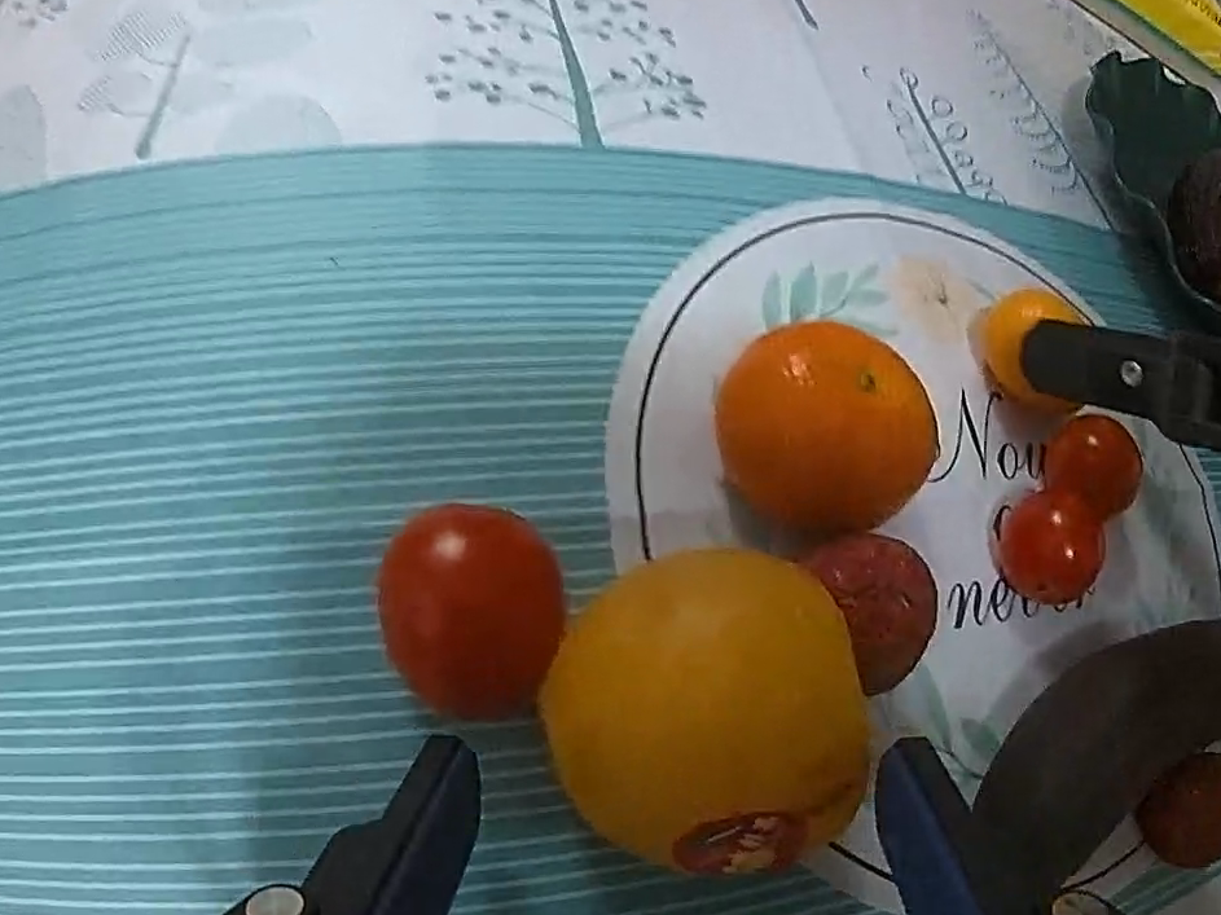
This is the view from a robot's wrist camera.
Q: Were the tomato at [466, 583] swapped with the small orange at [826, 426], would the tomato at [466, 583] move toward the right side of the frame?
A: Yes
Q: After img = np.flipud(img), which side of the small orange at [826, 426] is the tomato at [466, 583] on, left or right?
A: Left
